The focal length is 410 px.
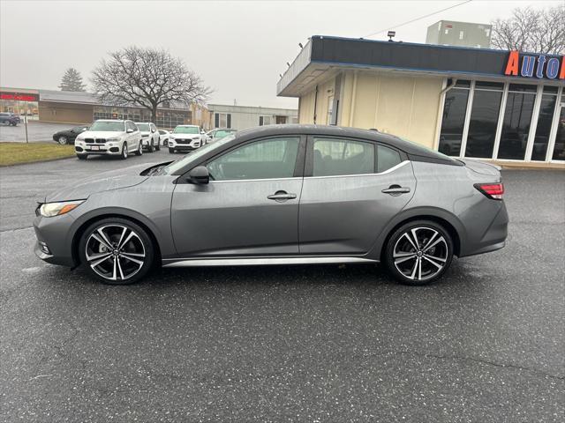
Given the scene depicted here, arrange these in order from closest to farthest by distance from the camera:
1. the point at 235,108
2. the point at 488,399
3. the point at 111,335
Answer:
the point at 488,399 < the point at 111,335 < the point at 235,108

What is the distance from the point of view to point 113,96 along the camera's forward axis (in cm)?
4603

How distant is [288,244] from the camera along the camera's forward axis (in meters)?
3.90

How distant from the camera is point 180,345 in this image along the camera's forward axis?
295cm

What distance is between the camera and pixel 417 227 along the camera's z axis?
13.2 feet

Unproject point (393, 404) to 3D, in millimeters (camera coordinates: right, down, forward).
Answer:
(647, 1127, 2391)

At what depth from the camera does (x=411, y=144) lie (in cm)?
423

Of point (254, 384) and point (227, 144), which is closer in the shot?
point (254, 384)

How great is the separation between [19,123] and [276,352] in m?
69.3

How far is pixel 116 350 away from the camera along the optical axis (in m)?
2.88

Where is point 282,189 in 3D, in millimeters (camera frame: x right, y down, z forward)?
(4, -210, 3820)

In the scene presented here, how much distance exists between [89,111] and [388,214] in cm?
7607

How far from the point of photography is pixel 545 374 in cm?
271

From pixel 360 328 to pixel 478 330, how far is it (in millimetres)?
954

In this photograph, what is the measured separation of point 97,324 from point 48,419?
1.05 meters

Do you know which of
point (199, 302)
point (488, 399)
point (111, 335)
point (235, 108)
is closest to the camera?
point (488, 399)

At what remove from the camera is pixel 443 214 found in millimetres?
3982

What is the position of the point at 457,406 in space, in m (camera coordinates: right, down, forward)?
(1.02, 1.14, 2.38)

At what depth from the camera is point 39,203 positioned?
401 cm

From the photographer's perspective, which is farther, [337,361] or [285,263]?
[285,263]

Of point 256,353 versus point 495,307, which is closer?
point 256,353

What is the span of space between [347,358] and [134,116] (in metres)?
69.7

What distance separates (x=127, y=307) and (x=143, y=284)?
48cm
